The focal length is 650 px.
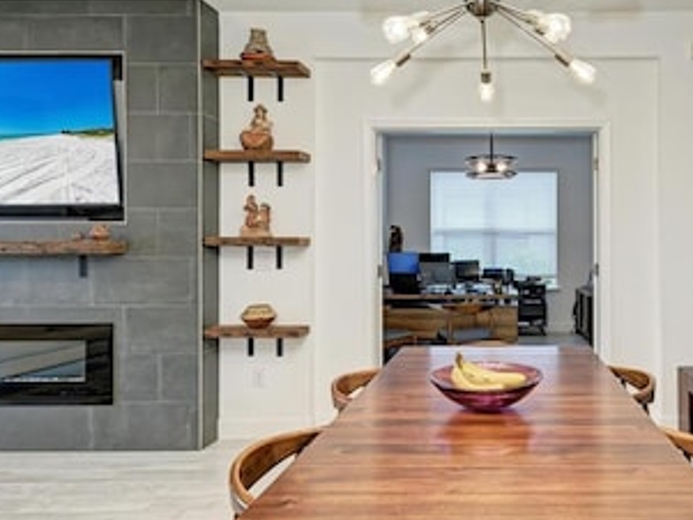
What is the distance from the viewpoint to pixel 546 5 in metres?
3.69

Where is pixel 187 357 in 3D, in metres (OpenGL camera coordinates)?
(-0.88, -0.57, -4.21)

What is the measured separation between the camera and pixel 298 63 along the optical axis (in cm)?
414

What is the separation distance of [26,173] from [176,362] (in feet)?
4.71

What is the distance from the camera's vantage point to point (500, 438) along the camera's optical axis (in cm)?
153

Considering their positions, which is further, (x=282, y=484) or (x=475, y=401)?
(x=475, y=401)

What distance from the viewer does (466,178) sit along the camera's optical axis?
9.12 meters

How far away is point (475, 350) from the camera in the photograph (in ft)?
8.73

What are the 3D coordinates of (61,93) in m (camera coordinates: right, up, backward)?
(-1.61, 1.00, -4.32)

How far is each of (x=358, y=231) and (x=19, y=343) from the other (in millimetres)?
2071

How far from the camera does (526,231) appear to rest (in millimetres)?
8995

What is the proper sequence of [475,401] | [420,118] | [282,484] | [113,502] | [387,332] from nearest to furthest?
[282,484]
[475,401]
[113,502]
[420,118]
[387,332]

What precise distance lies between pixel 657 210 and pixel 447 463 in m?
3.15

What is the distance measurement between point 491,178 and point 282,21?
4975 mm

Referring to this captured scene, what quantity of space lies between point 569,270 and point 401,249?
2.40 meters

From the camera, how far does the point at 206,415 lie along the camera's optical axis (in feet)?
14.1

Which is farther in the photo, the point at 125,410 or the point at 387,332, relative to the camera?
the point at 387,332

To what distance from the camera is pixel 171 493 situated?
3.57 m

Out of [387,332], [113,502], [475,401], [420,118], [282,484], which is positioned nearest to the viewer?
[282,484]

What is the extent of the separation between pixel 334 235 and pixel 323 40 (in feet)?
4.11

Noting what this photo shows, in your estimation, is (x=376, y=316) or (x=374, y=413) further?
(x=376, y=316)

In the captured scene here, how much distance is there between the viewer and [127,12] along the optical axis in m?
4.21

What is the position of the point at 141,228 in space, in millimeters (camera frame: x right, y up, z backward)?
(-1152, 193, -4252)
